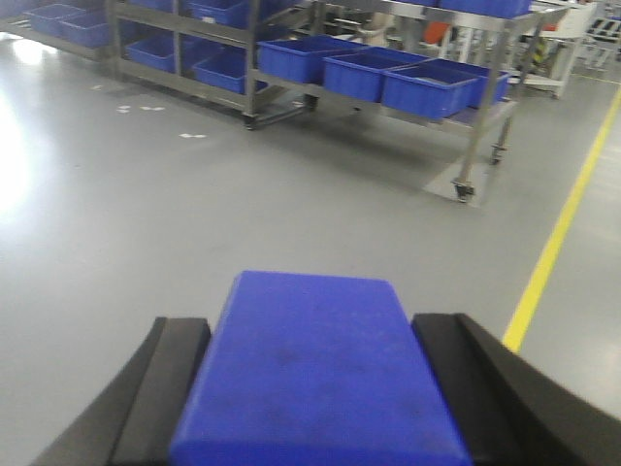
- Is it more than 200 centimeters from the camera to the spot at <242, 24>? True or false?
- True.
